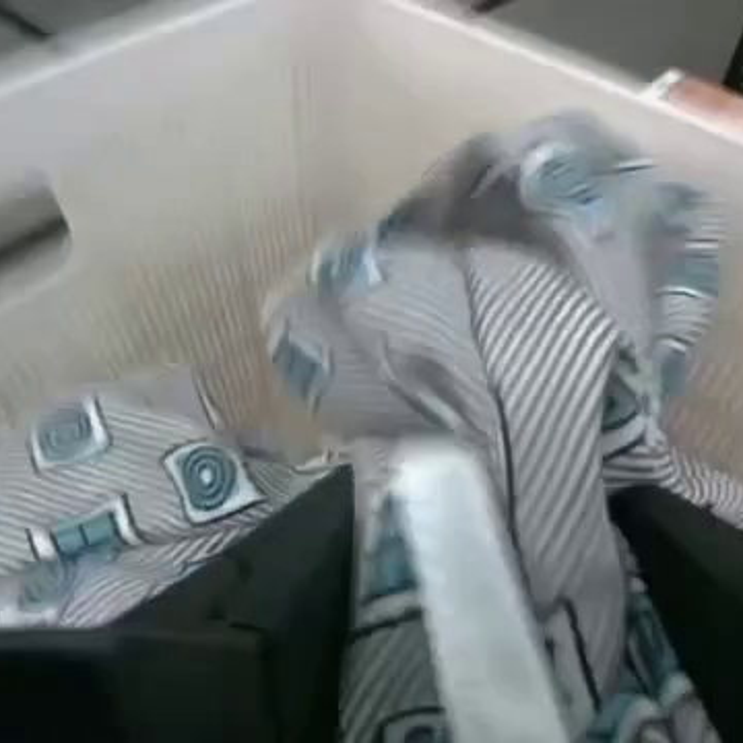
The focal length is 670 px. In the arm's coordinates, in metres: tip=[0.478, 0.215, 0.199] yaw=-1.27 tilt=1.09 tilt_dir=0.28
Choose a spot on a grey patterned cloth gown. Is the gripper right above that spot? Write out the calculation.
Grey patterned cloth gown: pixel (525, 393)
Going straight down, the gripper lands at: (487, 494)
Gap right in the image ≈ 0.005 m
Gap up in the image ≈ 0.005 m
Image right, in the arm's axes = (cos(yaw), sin(yaw)) = (cos(-1.27), sin(-1.27)) = (0.296, -0.955)
Image up, in the arm's axes = (-sin(yaw), cos(yaw)) = (0.955, 0.296)
Move = gap right * image right + gap up * image up = 0.005 * (0.296, -0.955) + 0.005 * (0.955, 0.296) = (0.006, -0.003) m
Target = tip + move = (0.478, 0.215) + (0.006, -0.003) = (0.484, 0.212) m
Distance to move = sqrt(0.006^2 + (-0.003)^2) = 0.007 m
Lined up (within 0.02 m)? 0.007 < 0.02, so yes
